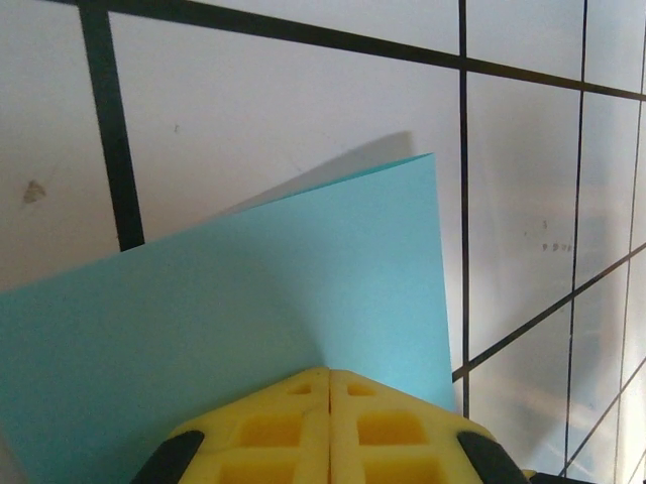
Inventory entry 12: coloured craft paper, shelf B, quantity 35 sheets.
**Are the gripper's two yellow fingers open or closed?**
Closed together

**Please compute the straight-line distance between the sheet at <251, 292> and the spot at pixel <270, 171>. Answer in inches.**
1.0 inches

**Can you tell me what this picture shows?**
A yellow gripper is positioned over a light blue sheet, which looks like paper, on a white surface marked with a grid of black lines.

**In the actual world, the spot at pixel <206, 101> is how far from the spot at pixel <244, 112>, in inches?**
0.3 inches

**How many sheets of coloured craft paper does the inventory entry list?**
The entry lists 35 sheets of coloured craft paper.

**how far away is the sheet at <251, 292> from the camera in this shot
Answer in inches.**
3.1 inches

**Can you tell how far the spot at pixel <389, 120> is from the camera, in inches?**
4.0 inches

